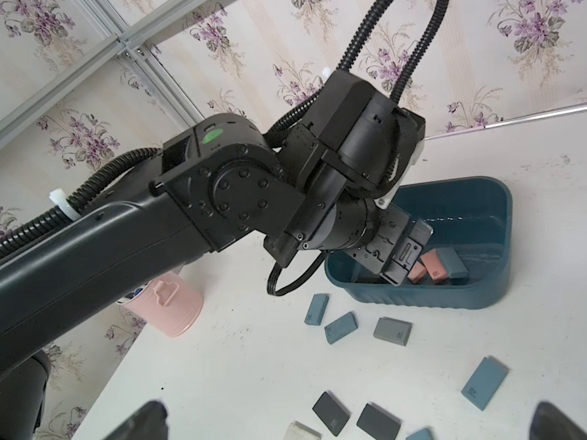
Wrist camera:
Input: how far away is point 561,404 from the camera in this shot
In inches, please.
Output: 12.2in
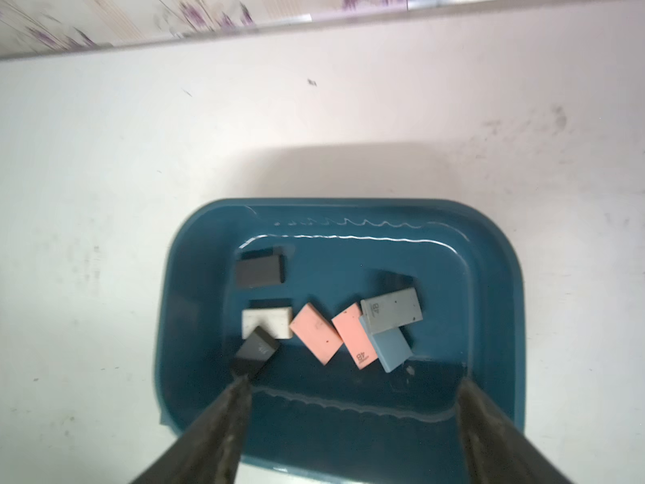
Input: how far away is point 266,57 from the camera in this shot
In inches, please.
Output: 11.6in
